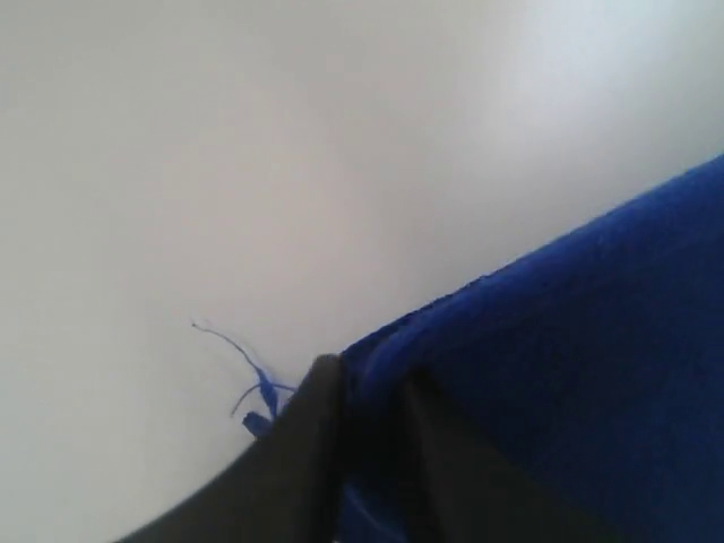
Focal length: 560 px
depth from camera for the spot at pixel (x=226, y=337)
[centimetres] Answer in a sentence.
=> Measured from the camera, the spot at pixel (x=226, y=337) is 18.4 centimetres away.
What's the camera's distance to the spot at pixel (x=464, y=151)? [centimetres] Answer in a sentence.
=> The distance from the camera to the spot at pixel (x=464, y=151) is 21.6 centimetres.
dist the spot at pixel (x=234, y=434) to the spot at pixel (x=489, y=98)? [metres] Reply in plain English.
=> Straight-line distance, the spot at pixel (x=234, y=434) to the spot at pixel (x=489, y=98): 0.159 metres.
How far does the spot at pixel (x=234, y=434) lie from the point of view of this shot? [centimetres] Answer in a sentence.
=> From the viewpoint of this photo, the spot at pixel (x=234, y=434) is 17.3 centimetres away.
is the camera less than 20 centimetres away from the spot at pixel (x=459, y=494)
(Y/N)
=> Y
